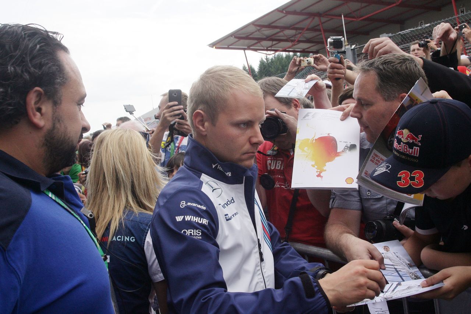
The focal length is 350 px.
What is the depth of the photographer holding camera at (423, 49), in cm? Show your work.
Edges: (409, 48), (437, 48)
Real span ~ 35.4 cm
Apparent span = 437 - 409 = 28 px
Distance from the camera = focal length * real span / apparent span = 350 * 35.4 / 28 = 442.5 cm
